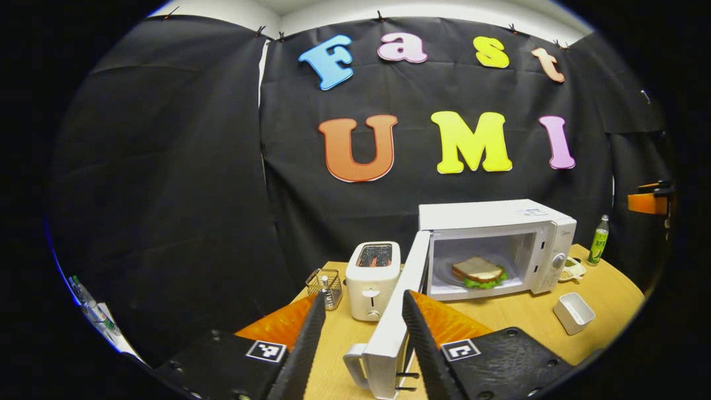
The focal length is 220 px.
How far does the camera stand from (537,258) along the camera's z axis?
0.337 metres

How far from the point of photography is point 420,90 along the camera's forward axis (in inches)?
27.66

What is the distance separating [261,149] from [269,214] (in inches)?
11.78

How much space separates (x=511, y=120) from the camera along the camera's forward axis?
638mm

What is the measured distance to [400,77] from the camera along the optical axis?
70.5 centimetres

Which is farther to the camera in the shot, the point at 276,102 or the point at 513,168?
the point at 276,102

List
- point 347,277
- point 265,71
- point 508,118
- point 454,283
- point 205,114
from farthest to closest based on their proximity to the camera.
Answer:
point 265,71, point 508,118, point 205,114, point 454,283, point 347,277

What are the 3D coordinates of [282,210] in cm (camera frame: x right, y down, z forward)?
(-30.1, 4.8, 83.1)

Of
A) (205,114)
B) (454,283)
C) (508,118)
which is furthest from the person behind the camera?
(508,118)

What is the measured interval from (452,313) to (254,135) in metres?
0.863

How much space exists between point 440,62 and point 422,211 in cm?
72.3

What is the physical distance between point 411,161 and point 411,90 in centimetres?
33.0

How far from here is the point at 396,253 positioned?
0.478m

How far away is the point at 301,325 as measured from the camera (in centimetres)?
9.0

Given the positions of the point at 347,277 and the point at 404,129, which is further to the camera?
the point at 404,129

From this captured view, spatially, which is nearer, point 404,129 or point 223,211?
point 223,211

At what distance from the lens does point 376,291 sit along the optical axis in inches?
15.15

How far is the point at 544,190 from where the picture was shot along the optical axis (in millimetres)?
627

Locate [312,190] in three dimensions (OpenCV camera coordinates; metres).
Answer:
(-0.164, -0.040, 0.787)

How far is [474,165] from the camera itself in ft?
2.334

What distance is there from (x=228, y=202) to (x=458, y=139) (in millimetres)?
882

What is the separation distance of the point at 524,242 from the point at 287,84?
3.449ft

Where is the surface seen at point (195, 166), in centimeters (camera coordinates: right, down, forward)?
(-52.5, -12.5, 53.7)
